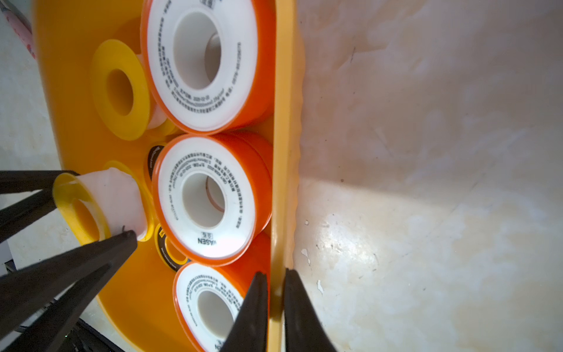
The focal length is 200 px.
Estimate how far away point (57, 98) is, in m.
0.13
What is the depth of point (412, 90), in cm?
10.8
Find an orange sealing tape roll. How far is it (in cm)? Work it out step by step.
Position in the image: (212, 176)
Opposite edges: (212, 136), (212, 265)
Span in the image = 265 − 136 = 129 px
Physical span ≈ 7.1 cm
Depth = focal length × physical span / span in the image = 200 × 7.1 / 129 = 11.0 cm
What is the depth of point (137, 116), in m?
0.14
